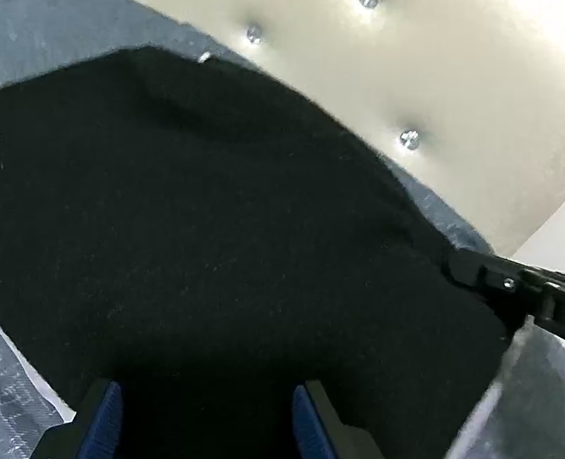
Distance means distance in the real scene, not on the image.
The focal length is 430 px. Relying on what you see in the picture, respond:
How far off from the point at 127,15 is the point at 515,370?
0.54m

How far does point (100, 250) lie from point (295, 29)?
33.7 centimetres

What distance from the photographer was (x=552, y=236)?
14.27 inches

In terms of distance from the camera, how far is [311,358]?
14.1cm

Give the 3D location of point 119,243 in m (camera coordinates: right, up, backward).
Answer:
(-0.063, -0.005, -0.158)

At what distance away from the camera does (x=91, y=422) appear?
8.2 centimetres

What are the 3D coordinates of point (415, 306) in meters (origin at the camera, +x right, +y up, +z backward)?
(0.058, -0.031, -0.176)

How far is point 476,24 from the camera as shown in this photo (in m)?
0.31

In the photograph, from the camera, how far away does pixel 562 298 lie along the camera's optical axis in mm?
143

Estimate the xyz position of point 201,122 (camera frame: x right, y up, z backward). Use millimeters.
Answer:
(-42, 58, -224)

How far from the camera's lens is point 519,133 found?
331 millimetres

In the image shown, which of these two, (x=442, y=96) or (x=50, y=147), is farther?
(x=442, y=96)

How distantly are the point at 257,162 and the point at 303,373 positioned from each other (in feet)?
0.36

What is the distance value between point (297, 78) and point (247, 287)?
0.33 meters

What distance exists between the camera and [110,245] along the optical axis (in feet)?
0.52

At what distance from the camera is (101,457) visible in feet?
0.27

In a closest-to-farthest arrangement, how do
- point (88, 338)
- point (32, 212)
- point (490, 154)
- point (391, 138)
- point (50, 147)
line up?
point (88, 338)
point (32, 212)
point (50, 147)
point (490, 154)
point (391, 138)

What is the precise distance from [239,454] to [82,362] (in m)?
0.06

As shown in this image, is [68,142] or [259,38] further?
[259,38]

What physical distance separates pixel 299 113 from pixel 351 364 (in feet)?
0.51

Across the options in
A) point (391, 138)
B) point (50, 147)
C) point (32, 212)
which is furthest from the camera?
point (391, 138)

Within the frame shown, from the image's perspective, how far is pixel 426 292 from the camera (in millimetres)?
185
